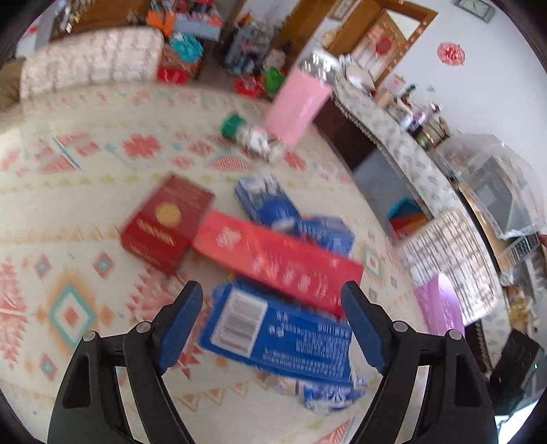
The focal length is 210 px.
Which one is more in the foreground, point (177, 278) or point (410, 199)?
point (177, 278)

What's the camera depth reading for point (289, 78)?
roughly 25.8cm

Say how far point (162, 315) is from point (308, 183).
roughly 30.0cm

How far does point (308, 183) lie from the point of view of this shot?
roughly 33.5cm

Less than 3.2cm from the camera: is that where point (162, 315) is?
no

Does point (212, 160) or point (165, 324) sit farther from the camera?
point (212, 160)

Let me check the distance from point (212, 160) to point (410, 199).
roughly 140.8cm

